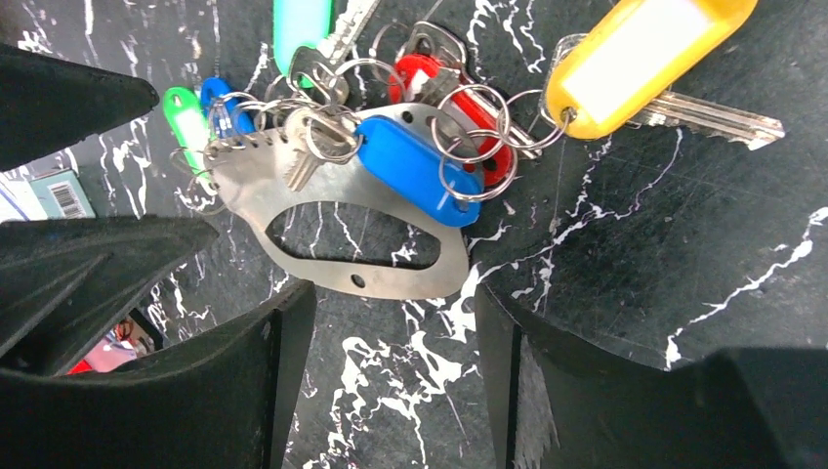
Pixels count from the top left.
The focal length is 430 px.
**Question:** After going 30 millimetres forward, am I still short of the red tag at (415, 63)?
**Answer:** yes

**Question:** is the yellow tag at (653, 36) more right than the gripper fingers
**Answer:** yes

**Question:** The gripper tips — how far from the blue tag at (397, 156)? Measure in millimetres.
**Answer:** 46 millimetres

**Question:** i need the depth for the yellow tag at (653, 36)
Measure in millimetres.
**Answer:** 92 millimetres

